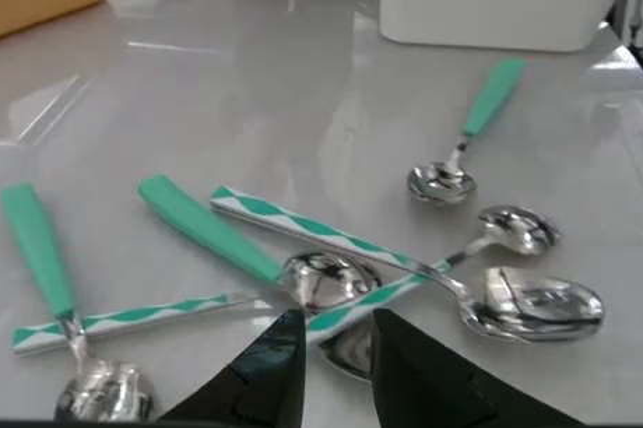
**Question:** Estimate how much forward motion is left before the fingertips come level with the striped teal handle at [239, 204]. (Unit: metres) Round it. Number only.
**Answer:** 0.16

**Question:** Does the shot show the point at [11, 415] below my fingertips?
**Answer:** yes

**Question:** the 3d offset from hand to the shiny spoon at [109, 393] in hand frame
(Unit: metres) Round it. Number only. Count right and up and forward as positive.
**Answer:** -0.08, -0.06, +0.06

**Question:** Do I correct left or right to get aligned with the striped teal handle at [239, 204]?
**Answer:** left

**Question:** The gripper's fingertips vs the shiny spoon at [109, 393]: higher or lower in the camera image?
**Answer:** higher

